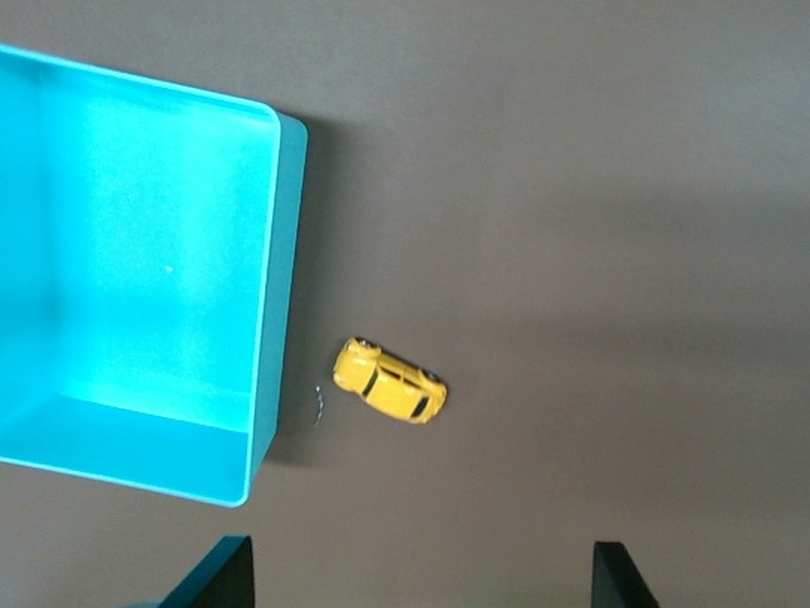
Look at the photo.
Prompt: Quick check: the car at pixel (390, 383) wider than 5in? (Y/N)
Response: N

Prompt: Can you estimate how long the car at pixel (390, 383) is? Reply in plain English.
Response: About 4.3in.

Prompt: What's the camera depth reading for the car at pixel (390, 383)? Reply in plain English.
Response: Its depth is about 20.4in.

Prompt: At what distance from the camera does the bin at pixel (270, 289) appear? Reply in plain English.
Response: Its depth is about 17.8in.

